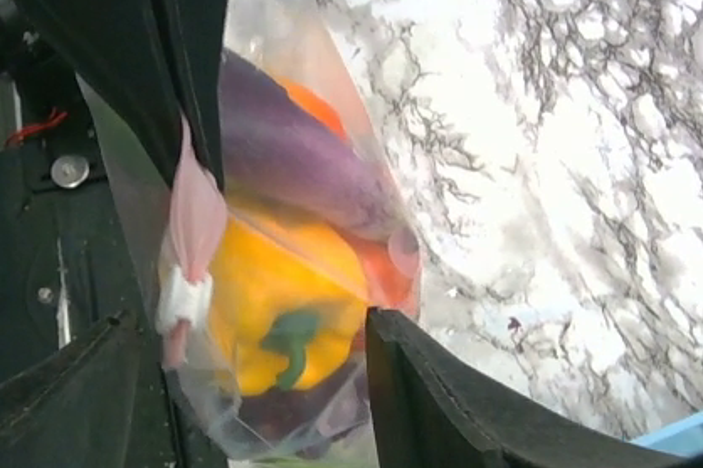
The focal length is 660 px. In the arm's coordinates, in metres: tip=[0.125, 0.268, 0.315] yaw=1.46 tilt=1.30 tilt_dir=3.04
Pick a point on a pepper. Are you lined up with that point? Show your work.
Pepper: pixel (288, 280)
Going straight down, the gripper lands at: (303, 465)
Error right in the picture ≈ 0.003 m
Error up in the picture ≈ 0.043 m
Picture right, in the arm's axes = (cos(yaw), sin(yaw)) = (cos(1.46), sin(1.46)) = (0.111, 0.994)
Picture up, in the arm's axes = (-sin(yaw), cos(yaw)) = (-0.994, 0.111)
Move = error right * picture right + error up * picture up = 0.003 * (0.111, 0.994) + 0.043 * (-0.994, 0.111) = (-0.042, 0.008) m
New position = tip + move = (0.125, 0.268) + (-0.042, 0.008) = (0.083, 0.276) m
Length of the move = sqrt((-0.042)^2 + 0.008^2) = 0.043 m
Lined up (within 0.02 m)? 0.043 >= 0.02, so no
